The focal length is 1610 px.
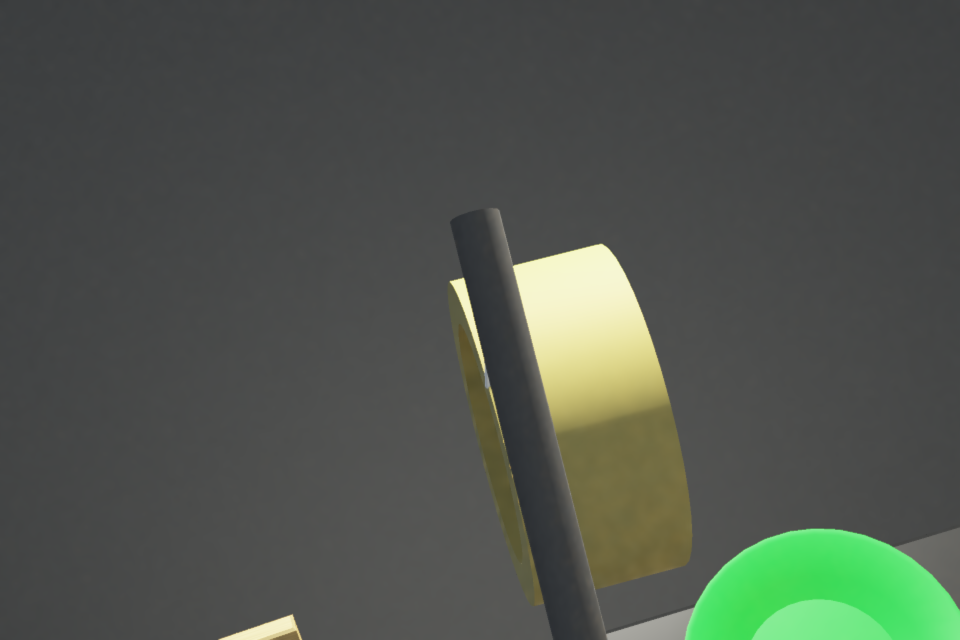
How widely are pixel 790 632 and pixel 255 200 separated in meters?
0.918

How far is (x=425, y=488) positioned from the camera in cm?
147.3

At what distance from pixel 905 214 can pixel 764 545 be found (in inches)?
33.33

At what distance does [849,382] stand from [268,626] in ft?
3.265

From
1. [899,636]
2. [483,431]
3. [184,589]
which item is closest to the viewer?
[483,431]

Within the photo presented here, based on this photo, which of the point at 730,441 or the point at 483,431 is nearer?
the point at 483,431

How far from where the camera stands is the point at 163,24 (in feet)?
5.508

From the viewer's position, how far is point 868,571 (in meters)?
0.805

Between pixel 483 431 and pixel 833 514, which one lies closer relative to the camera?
pixel 483 431

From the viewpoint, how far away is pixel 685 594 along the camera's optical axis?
56.27 inches

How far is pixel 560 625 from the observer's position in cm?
35.2

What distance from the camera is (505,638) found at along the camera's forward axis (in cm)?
141.6

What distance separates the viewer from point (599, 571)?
0.469 meters

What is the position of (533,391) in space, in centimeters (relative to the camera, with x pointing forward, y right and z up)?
(36.0, 1.2, -1.6)

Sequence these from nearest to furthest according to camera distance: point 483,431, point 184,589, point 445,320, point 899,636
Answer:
point 483,431
point 899,636
point 184,589
point 445,320

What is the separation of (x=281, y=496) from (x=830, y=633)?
0.758 m

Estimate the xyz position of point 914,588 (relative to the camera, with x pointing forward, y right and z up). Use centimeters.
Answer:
(79.9, 21.6, -13.3)

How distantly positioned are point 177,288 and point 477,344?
1.140 m

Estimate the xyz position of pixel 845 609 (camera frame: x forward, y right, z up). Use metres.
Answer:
(0.808, 0.183, -0.145)

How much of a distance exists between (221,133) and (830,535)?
97.5 centimetres

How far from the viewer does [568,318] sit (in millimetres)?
459

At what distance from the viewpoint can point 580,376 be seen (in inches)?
17.73
